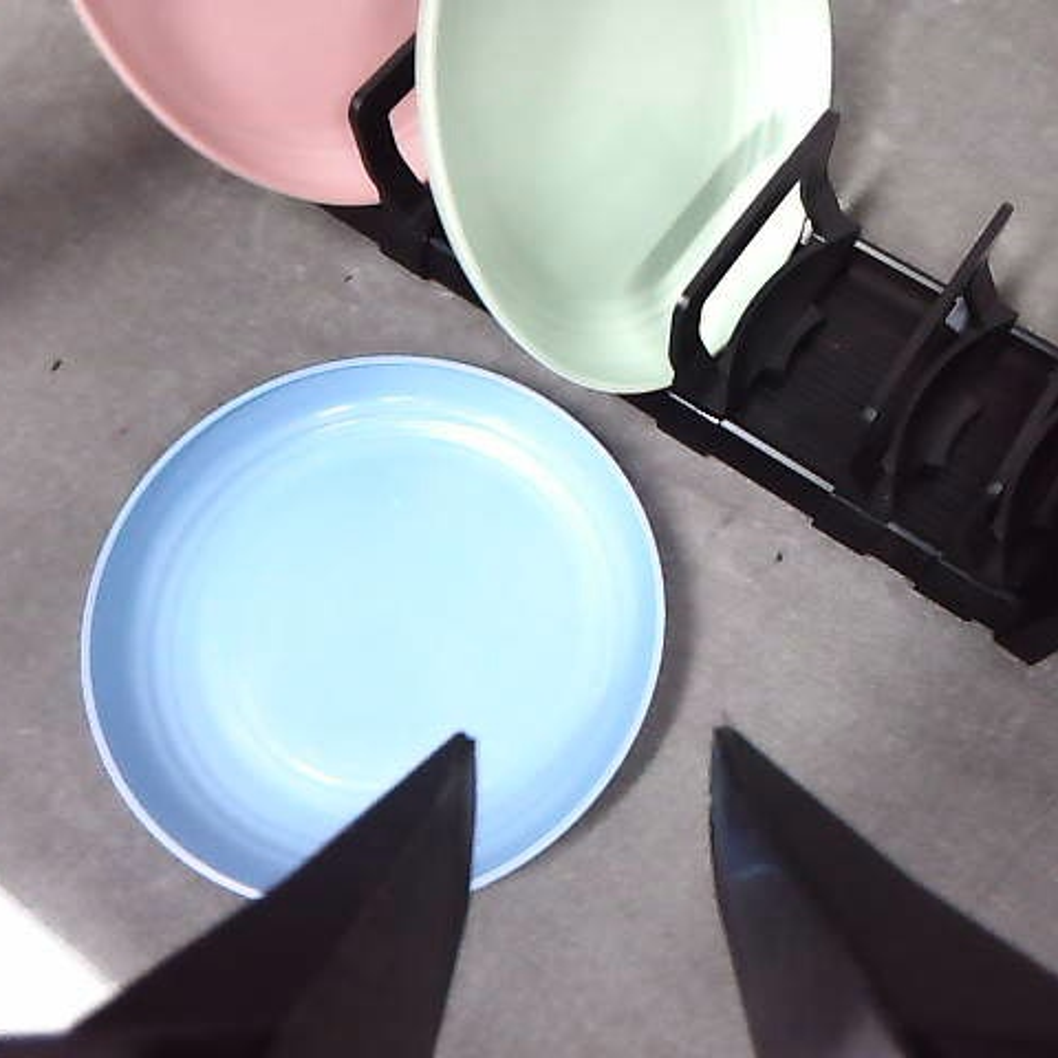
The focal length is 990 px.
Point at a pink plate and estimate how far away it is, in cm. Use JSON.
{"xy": [274, 78], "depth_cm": 39.5}
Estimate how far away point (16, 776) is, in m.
0.35
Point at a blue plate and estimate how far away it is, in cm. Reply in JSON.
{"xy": [373, 616], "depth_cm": 37.1}
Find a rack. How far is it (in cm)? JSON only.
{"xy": [966, 439], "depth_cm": 39.7}
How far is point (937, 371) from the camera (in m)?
0.38
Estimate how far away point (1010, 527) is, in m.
0.37
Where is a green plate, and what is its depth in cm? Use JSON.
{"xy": [613, 179], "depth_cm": 37.6}
